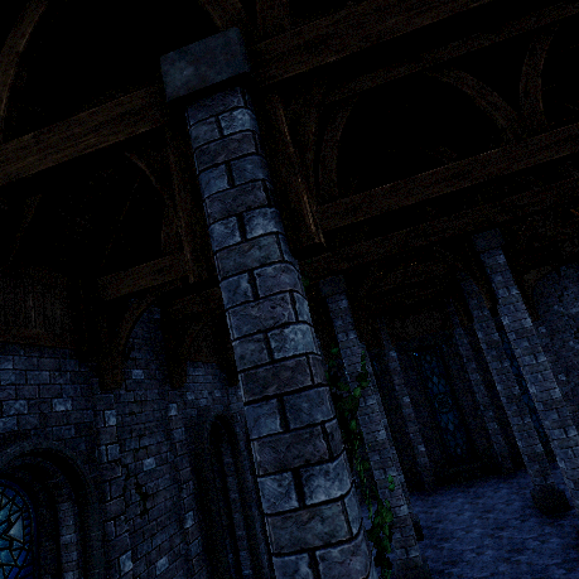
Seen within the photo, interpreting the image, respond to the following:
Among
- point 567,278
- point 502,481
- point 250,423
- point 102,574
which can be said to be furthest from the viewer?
point 567,278

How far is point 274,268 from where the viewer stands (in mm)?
2529

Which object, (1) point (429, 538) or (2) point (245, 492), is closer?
(2) point (245, 492)

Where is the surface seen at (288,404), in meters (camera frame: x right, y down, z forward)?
(0.00, 0.65, 2.32)

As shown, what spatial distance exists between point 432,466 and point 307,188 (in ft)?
54.3

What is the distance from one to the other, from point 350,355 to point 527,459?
624 centimetres

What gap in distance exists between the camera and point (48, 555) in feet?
16.5

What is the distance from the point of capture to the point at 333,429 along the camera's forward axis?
2.35m

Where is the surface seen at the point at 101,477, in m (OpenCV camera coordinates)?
(-2.59, 2.59, 5.72)

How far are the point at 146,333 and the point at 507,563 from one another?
9297 mm

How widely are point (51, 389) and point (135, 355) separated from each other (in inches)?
79.5

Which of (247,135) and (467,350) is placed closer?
(247,135)

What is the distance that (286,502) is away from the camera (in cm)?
220

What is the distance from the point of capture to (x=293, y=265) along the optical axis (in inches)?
105

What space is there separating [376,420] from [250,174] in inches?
321

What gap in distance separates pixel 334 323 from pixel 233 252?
7873 millimetres

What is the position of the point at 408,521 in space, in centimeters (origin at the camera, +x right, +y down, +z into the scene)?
(264, 512, 890)

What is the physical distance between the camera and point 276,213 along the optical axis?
105 inches

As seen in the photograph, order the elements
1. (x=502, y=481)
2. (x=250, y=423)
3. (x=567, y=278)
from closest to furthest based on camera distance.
1. (x=250, y=423)
2. (x=502, y=481)
3. (x=567, y=278)

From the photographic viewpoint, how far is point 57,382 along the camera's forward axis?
5.51 meters

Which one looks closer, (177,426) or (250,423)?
(250,423)

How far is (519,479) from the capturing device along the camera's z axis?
1426cm

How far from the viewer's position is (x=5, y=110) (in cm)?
366
